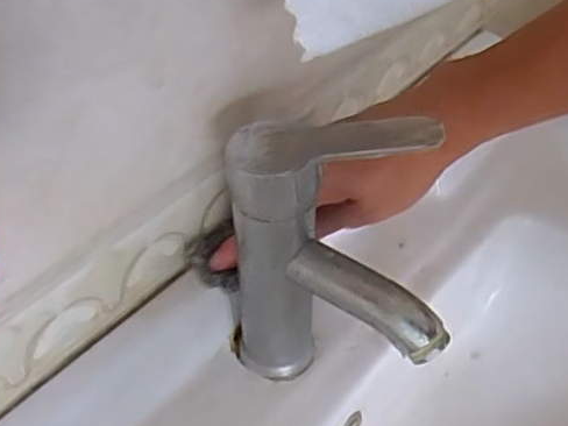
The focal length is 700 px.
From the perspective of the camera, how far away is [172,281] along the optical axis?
454 millimetres

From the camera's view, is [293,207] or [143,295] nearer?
[293,207]

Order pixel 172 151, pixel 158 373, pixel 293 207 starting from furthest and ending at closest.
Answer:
pixel 158 373 → pixel 172 151 → pixel 293 207

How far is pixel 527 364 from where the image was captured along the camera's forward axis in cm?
58.3

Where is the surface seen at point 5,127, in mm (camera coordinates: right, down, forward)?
(-120, -37, 313)

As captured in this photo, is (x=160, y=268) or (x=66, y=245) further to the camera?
(x=160, y=268)

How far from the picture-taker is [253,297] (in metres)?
0.415

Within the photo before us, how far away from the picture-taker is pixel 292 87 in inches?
18.00

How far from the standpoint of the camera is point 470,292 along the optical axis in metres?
0.606

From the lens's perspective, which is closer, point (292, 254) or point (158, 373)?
point (292, 254)

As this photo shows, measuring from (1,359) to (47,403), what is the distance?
45 mm

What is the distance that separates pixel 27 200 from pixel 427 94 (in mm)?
242

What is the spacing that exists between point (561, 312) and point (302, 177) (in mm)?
341

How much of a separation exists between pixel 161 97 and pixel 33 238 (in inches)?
3.77

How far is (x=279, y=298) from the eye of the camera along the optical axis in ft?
1.356

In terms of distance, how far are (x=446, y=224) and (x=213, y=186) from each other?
22.9 centimetres

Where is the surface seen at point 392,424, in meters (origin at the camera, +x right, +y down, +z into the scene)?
(0.091, 0.178, 0.577)

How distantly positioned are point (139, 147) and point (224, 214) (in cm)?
10.5

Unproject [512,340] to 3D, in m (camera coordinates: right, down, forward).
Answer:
(0.198, 0.110, 0.592)

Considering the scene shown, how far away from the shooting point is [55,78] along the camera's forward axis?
31.5 centimetres

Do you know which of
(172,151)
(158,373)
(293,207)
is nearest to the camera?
(293,207)

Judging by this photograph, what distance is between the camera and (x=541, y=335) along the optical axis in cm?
58.7

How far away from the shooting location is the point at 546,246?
59.6 cm
